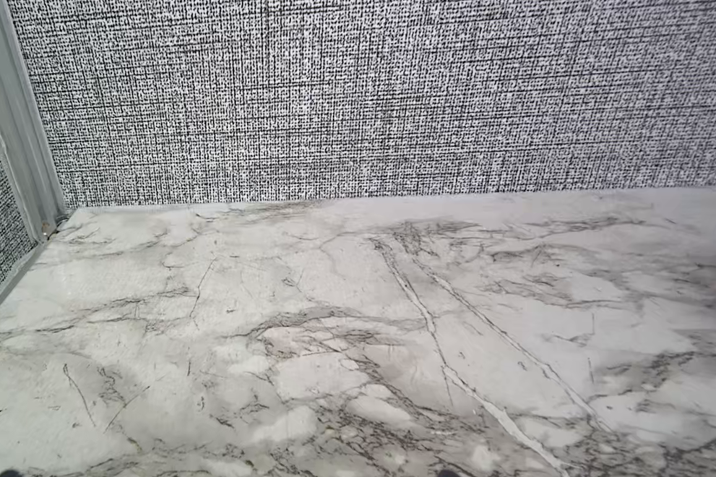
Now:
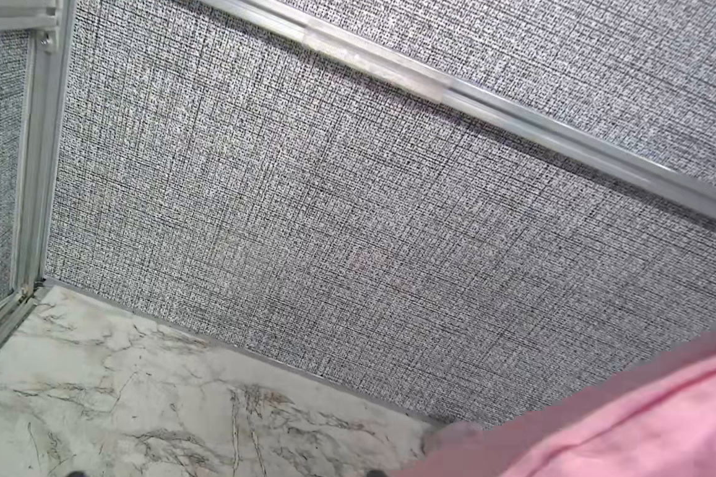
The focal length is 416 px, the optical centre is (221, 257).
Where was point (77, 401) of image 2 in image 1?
[135, 316]
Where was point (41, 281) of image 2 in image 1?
[64, 216]
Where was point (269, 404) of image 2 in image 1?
[440, 237]
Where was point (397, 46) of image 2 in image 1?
out of view
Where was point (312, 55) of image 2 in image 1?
out of view
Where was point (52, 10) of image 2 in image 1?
out of view
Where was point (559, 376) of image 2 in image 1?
out of view
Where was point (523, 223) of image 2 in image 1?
out of view
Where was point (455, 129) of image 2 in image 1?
out of view
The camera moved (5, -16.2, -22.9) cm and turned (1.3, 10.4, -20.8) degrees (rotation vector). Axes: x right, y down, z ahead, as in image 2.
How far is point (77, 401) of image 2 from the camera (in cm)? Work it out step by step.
In image 1: (135, 316)
Lens distortion: small, but non-square pixels can throw off triangulation
Estimated depth ≈ 54.1 cm
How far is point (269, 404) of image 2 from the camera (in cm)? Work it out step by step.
In image 1: (440, 237)
Lens distortion: small, but non-square pixels can throw off triangulation
Estimated depth ≈ 64.7 cm
